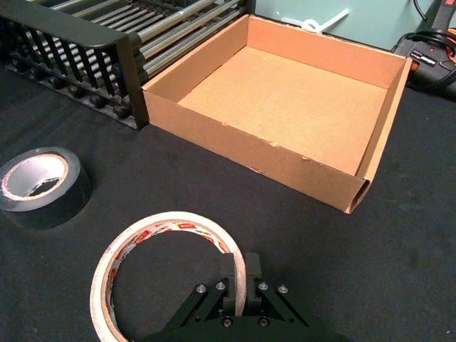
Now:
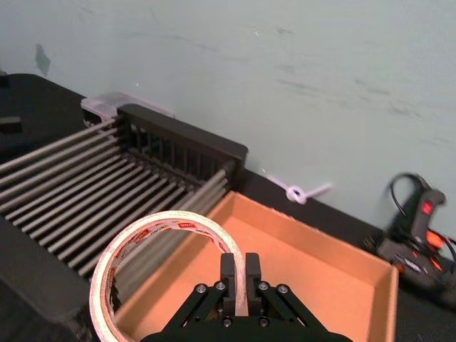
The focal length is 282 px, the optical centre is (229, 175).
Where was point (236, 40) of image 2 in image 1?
out of view
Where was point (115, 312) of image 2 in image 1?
[146, 83]
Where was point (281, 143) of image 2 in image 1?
out of view
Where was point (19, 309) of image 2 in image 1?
[63, 105]
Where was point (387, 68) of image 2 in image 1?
out of view
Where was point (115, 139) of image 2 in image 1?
out of view
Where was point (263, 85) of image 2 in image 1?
out of view
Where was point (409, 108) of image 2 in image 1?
out of view
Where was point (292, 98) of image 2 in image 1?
out of view
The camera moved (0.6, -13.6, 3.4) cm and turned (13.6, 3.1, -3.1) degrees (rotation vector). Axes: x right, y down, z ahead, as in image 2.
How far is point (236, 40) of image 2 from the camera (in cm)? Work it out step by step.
Match in image 1: out of view, so can't triangulate
Depth by eye ≈ 38.2 cm
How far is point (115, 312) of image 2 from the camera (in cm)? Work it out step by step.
Match in image 1: (146, 83)
Lens distortion: small
With the camera's turn undone = (146, 83) rotated by (-13.6, -3.1, 3.1) degrees = (137, 148)
Disparity in y = 148 − 312 = -164 px
Pixels from centre = 148 − 175 = -27 px
Depth = (focal length × move down − pixels from centre × move ahead) / disparity = (282 × (-13.6) − (-27) × 3.4) / (-164) = (-3835.2 − (-91.8)) / (-164) = -3743.4 / (-164) = 22.8 cm
